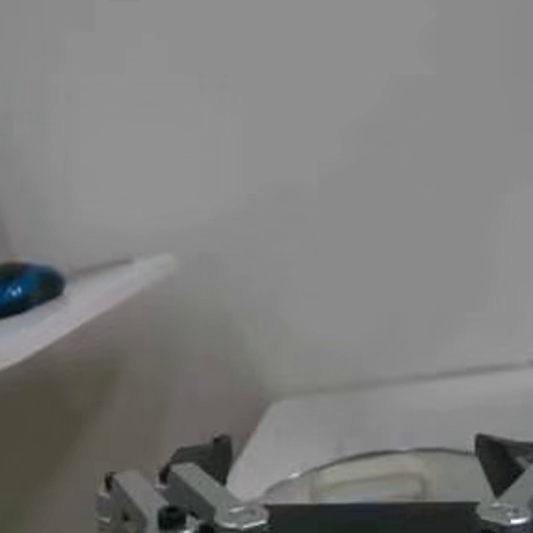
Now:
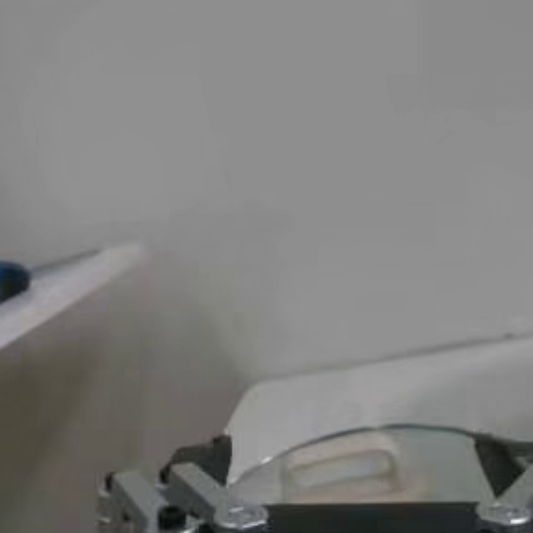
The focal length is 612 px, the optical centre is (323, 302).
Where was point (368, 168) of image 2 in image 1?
[402, 187]
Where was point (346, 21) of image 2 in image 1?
[386, 41]
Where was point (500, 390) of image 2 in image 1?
[530, 417]
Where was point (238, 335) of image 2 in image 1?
[263, 349]
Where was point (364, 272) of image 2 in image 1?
[393, 291]
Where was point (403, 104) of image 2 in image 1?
[440, 125]
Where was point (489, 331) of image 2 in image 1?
[518, 356]
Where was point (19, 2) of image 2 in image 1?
[64, 13]
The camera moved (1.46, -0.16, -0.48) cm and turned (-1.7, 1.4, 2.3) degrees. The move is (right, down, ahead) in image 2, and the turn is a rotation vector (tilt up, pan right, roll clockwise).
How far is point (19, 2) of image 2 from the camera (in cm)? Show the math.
Match in image 1: (64, 13)
Lens distortion: small
With the camera's turn undone = (64, 13) rotated by (1.7, -1.4, -2.3) degrees = (30, -2)
Disparity in x = 30 - 19 = 11 px
Pixels from centre = 30 - 323 = -293 px
Depth = (focal length * move right - pixels from centre * move ahead) / disparity = (612 * 1.46 - (-293) * (-0.48)) / 11 = (893.52 - 140.64) / 11 = 752.88 / 11 = 68.4 cm
